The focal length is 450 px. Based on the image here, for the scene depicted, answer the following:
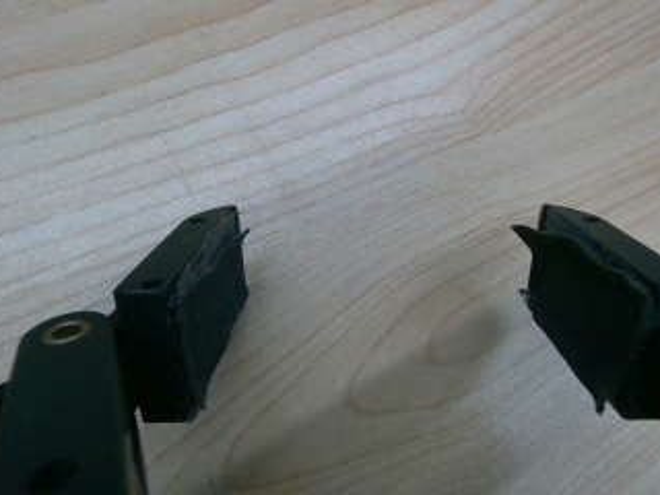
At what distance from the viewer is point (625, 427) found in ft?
0.331

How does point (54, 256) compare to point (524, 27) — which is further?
point (524, 27)

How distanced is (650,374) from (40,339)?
3.65 inches

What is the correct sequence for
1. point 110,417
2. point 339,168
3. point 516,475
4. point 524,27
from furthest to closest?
1. point 524,27
2. point 339,168
3. point 516,475
4. point 110,417

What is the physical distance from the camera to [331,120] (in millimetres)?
123

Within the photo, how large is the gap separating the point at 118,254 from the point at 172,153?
0.094 ft

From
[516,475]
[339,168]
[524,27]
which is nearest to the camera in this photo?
[516,475]

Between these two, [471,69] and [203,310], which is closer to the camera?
[203,310]

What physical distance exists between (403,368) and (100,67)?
0.366 ft

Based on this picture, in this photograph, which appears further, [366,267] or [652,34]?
[652,34]

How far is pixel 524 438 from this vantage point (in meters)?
0.099

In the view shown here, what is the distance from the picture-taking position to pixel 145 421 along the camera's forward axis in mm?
75

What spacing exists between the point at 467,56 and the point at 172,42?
87mm

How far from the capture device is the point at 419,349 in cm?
10.4

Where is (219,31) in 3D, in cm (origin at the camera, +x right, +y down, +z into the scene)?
(-3.2, -6.2, 13.0)

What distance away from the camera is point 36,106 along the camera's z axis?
11.7cm

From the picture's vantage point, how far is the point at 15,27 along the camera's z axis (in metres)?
0.125

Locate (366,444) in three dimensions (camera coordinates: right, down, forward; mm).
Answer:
(8, 43, 96)

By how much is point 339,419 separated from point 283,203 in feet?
0.174

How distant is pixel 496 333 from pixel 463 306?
0.010 meters

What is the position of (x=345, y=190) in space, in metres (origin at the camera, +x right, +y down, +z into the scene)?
(0.004, -0.015, 0.116)

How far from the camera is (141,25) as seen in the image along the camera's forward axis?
0.422 feet

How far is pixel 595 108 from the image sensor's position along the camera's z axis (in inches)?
5.22
